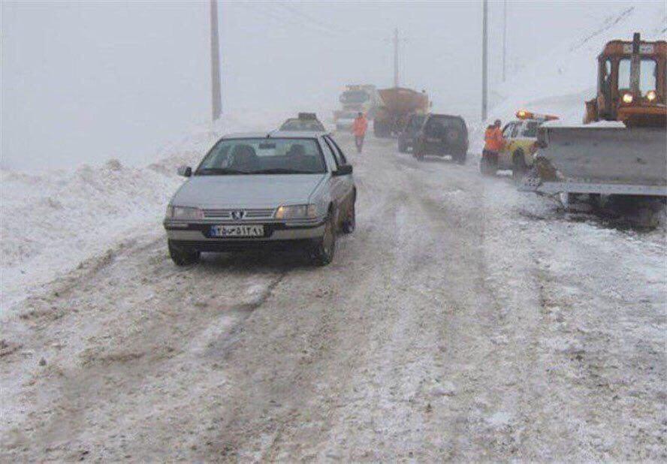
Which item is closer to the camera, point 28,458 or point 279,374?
point 28,458

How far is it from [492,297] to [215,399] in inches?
128

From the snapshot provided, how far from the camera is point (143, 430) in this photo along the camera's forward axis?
4309 millimetres

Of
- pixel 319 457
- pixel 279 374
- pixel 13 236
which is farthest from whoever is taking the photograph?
pixel 13 236

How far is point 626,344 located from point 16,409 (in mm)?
4387

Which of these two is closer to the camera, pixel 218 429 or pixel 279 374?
pixel 218 429

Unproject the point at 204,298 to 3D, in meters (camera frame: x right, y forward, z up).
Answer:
(-1.24, 7.11, -0.64)

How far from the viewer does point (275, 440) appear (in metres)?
4.16

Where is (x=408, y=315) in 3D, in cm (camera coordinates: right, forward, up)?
(66, 650, -74)

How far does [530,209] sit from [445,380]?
8.43 metres

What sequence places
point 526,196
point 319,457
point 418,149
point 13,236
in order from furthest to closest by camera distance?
point 418,149, point 526,196, point 13,236, point 319,457

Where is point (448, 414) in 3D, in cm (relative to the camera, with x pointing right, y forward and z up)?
(69, 446, -110)

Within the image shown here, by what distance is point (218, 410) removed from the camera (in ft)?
15.0

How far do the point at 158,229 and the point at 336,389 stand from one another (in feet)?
22.8

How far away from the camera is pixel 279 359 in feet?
18.0

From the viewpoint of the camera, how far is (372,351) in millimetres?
5598

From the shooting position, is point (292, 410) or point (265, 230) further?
point (265, 230)

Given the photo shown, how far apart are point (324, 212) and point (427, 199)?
6427 millimetres

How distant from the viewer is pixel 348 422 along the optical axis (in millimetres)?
4375

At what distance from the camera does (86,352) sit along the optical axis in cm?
567

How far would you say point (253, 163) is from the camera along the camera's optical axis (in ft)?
29.6

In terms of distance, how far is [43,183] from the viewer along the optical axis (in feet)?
42.8

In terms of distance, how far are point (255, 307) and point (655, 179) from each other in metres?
7.67
